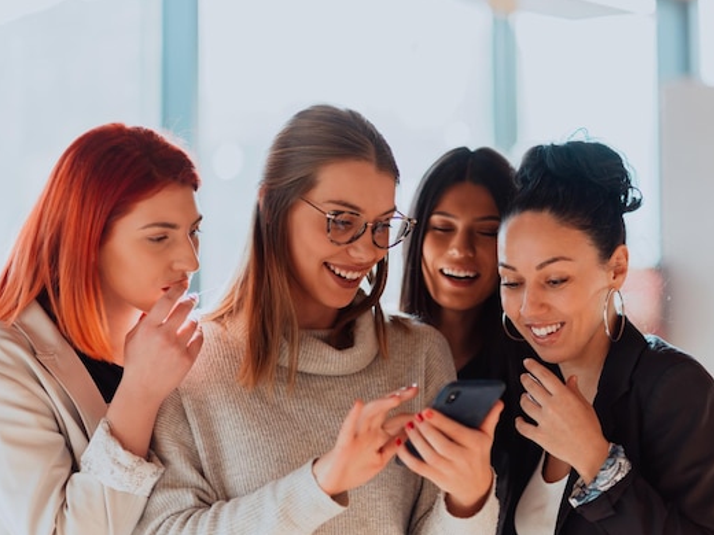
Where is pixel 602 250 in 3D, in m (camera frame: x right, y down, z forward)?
(0.43, -0.03, 1.79)

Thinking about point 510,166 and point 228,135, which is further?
point 228,135

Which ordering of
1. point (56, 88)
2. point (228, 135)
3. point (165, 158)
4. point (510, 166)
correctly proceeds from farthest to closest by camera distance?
1. point (228, 135)
2. point (56, 88)
3. point (510, 166)
4. point (165, 158)

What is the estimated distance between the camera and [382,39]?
4045 mm

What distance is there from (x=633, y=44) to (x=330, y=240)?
153 inches

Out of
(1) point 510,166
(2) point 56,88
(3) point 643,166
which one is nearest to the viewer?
(1) point 510,166

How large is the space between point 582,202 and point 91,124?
157 centimetres

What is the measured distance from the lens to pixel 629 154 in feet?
16.3

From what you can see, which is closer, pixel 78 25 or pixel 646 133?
pixel 78 25

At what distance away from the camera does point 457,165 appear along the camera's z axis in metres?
2.15

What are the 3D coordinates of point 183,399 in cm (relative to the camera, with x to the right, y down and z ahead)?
(-27, 21, 162)

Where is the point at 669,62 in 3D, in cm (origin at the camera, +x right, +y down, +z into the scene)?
(161, -106, 531)

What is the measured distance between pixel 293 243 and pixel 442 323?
0.56 meters

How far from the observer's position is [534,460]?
1883 mm

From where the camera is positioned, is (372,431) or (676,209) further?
(676,209)

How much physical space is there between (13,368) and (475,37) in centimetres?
358

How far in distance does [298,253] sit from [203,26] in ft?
5.58

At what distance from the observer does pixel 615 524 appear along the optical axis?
1585 mm

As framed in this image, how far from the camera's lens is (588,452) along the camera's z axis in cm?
160

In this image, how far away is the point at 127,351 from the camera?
1.57 meters

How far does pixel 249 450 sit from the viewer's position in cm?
159

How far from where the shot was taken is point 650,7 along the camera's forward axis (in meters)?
5.19

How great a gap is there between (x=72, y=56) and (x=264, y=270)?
1.39m
